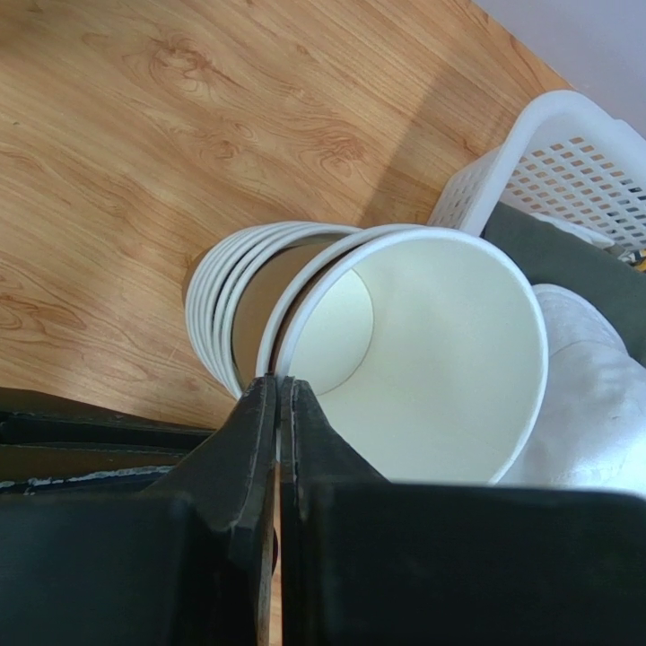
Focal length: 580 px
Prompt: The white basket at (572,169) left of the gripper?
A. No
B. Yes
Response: A

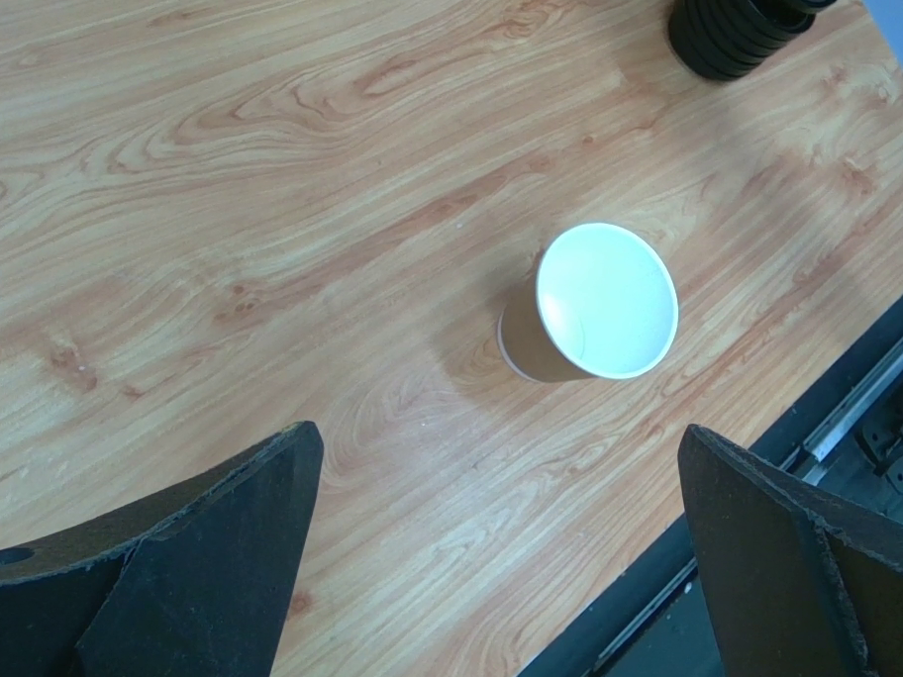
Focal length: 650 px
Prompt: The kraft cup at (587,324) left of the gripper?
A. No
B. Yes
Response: A

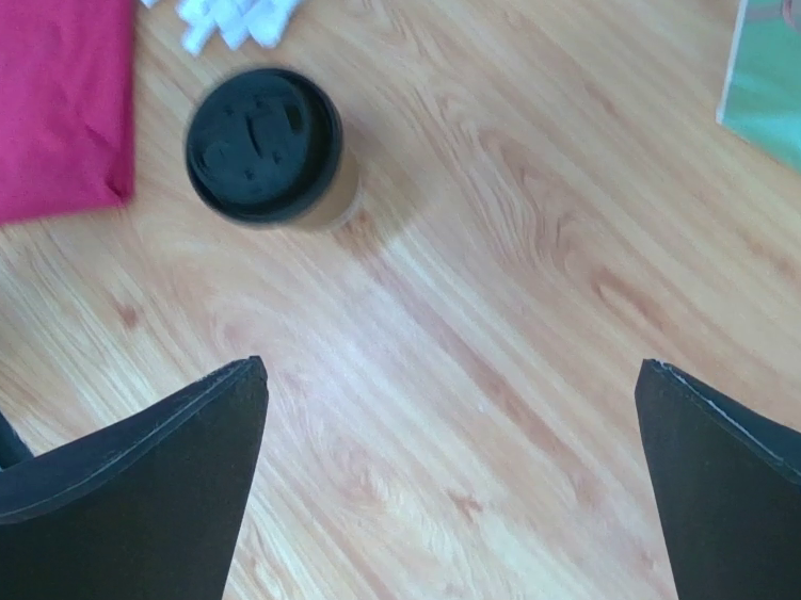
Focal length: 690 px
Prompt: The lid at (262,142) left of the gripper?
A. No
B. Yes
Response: B

